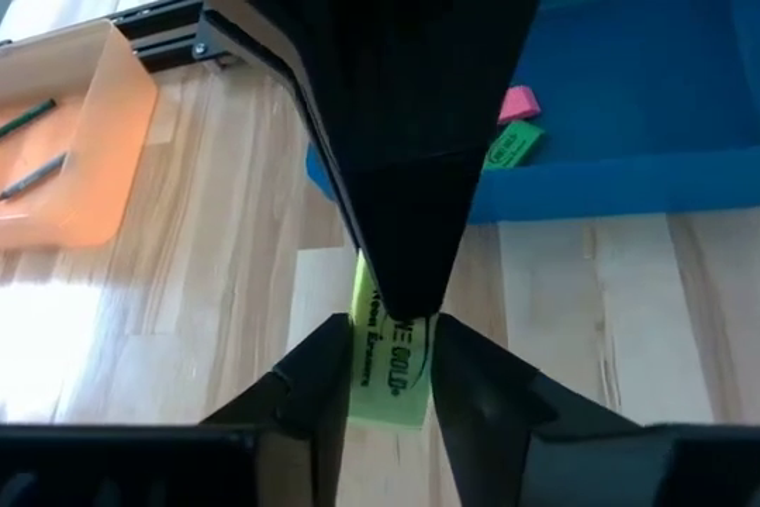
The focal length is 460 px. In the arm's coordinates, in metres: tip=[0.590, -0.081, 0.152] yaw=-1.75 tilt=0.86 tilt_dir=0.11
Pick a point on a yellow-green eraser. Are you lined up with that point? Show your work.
Yellow-green eraser: at (386, 369)
Where the gripper would land if lowered straight down: (397, 337)
Gap right in the image ≈ -0.002 m
Gap up in the image ≈ -0.008 m
Image right, in the arm's axes = (cos(yaw), sin(yaw)) = (cos(-1.75), sin(-1.75)) = (-0.178, -0.984)
Image up, in the arm's axes = (-sin(yaw), cos(yaw)) = (0.984, -0.178)
Move = gap right × image right + gap up × image up = -0.002 × (-0.178, -0.984) + (-0.008) × (0.984, -0.178) = (-0.008, 0.003) m
Goal = tip + move = (0.590, -0.081) + (-0.008, 0.003) = (0.582, -0.078) m
Distance to move = √((-0.008)² + 0.003²) = 0.009 m
Lined up (within 0.02 m)? 0.009 < 0.02, so yes
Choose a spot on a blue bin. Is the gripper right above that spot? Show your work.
Blue bin: at (690, 168)
Where the gripper would land if lowered straight down: (397, 337)
Gap right in the image ≈ 0.113 m
Gap up in the image ≈ 0.093 m
Image right, in the arm's axes = (cos(yaw), sin(yaw)) = (cos(-1.75), sin(-1.75)) = (-0.178, -0.984)
Image up, in the arm's axes = (-sin(yaw), cos(yaw)) = (0.984, -0.178)
Move = gap right × image right + gap up × image up = 0.113 × (-0.178, -0.984) + 0.093 × (0.984, -0.178) = (0.071, -0.128) m
Goal = tip + move = (0.590, -0.081) + (0.071, -0.128) = (0.661, -0.209) m
Distance to move = √(0.071² + (-0.128)²) = 0.146 m
Lined up (within 0.02 m)? 0.146 ≥ 0.02, so no
